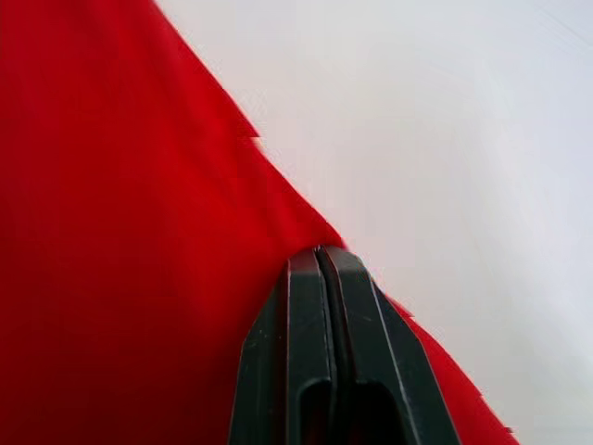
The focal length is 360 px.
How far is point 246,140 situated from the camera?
0.330 feet

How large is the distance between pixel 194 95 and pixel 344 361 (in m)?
0.080

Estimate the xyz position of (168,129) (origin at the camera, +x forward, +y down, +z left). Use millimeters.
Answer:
(98, -24, 35)

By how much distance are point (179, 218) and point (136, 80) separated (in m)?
0.042

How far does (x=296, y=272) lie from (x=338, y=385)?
24 mm

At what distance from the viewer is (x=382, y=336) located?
60 mm

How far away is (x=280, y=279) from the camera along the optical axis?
0.249ft

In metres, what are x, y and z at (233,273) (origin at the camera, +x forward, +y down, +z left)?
(0.090, 0.013, 0.016)

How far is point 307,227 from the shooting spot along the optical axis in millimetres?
97

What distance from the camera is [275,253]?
0.093 m

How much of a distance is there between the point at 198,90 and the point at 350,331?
0.078 metres

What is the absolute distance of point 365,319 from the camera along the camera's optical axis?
0.063m

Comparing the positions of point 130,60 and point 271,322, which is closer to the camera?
point 271,322

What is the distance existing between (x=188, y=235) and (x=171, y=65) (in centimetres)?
5.0

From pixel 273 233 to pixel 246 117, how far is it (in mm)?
37

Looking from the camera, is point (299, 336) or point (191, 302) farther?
point (191, 302)

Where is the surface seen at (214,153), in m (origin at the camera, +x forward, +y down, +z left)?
(0.097, -0.018, 0.022)

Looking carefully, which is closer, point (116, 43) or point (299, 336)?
point (299, 336)

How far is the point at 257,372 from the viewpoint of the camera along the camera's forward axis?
58 mm

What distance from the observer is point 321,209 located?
10.9cm

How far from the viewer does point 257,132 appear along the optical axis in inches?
4.30
